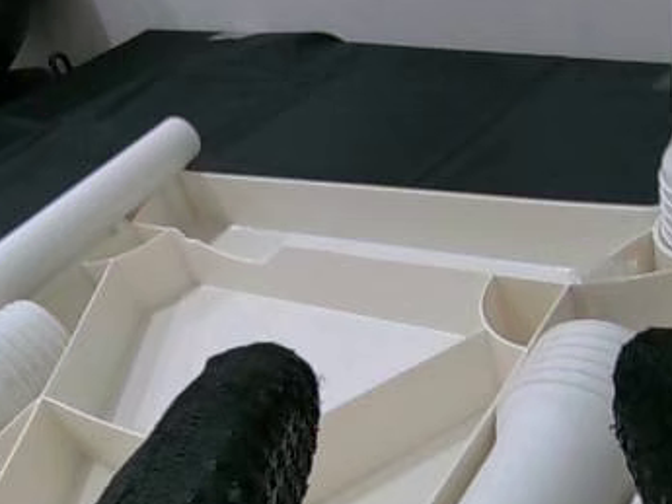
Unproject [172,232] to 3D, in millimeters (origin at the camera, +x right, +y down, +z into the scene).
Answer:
(-80, -9, 407)

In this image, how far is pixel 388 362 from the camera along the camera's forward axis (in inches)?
12.57

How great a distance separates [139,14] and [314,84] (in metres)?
0.353

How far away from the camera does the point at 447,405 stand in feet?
0.881

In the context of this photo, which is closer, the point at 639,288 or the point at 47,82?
the point at 639,288

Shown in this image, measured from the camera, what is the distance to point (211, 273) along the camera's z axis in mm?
406

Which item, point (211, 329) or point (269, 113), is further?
point (269, 113)

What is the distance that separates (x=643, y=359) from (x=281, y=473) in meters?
0.044

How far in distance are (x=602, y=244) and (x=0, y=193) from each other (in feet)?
1.510

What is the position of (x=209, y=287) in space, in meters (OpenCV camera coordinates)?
(-0.063, 0.018, 0.410)

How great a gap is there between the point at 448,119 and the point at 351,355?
23.3 centimetres

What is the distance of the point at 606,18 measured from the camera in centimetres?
52.0

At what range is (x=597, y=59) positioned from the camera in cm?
53.7

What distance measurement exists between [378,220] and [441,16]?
0.290 metres

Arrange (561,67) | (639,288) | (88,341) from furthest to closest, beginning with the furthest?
1. (561,67)
2. (88,341)
3. (639,288)

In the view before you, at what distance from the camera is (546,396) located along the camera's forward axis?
216mm

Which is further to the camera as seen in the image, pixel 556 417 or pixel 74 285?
pixel 74 285

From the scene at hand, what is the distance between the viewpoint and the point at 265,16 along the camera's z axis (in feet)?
2.497

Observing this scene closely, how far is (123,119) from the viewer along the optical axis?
2.227 ft

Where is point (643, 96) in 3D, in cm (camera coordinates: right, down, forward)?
(18.6, -9.4, 47.1)

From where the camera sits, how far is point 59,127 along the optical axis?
2.320 ft

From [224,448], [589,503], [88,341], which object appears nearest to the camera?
[224,448]

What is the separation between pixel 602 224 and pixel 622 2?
258 mm
